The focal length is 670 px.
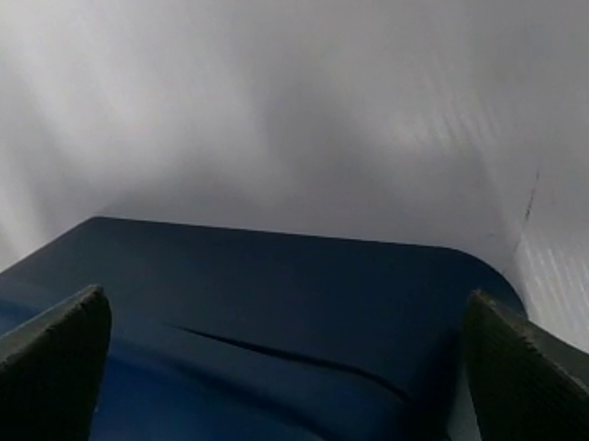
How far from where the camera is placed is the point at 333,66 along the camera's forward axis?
16.7 centimetres

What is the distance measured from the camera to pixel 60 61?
0.224 m

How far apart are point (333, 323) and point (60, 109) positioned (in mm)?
138

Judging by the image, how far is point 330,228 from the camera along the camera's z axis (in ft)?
0.635

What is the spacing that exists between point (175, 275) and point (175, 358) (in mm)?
42

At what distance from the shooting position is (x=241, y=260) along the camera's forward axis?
0.195 m

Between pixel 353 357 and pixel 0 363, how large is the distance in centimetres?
7.3

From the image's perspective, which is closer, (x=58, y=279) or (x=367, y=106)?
(x=367, y=106)

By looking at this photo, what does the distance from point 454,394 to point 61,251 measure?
5.94 inches

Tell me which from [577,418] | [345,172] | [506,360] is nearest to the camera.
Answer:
[577,418]

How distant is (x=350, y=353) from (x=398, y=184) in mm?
51

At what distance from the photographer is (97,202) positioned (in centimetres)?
25.1

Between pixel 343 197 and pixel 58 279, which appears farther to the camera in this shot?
pixel 58 279

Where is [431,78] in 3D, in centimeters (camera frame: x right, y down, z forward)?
(3.2, -3.3, 15.4)

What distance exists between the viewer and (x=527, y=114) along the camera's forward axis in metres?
0.146

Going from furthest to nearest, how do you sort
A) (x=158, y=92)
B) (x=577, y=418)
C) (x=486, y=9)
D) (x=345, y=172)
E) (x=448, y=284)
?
(x=158, y=92) → (x=345, y=172) → (x=448, y=284) → (x=486, y=9) → (x=577, y=418)

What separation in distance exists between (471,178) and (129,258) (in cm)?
11.2

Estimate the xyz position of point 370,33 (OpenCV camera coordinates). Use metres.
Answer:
(0.018, -0.044, 0.157)

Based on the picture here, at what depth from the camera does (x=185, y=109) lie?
0.203 meters

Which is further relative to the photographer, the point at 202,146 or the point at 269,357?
the point at 202,146

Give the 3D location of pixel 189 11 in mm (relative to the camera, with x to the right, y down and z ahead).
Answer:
(-29, -58, 183)

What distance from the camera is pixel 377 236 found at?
0.609 feet

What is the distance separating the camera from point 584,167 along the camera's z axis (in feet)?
0.476
